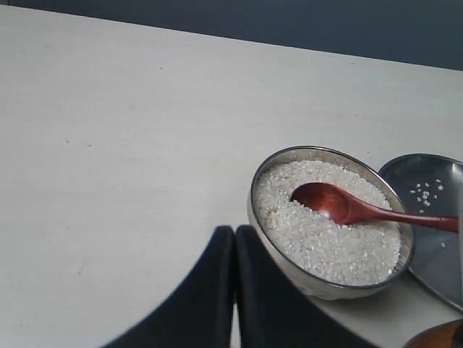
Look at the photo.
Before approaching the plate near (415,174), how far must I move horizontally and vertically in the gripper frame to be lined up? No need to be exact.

right 21 centimeters; down 9 centimeters

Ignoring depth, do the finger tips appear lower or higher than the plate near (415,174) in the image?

lower

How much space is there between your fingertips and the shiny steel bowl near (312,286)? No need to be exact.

15 centimeters

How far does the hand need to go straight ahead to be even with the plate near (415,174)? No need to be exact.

28 centimeters

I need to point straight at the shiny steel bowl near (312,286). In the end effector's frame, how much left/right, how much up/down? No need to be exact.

right 6 centimeters; down 10 centimeters

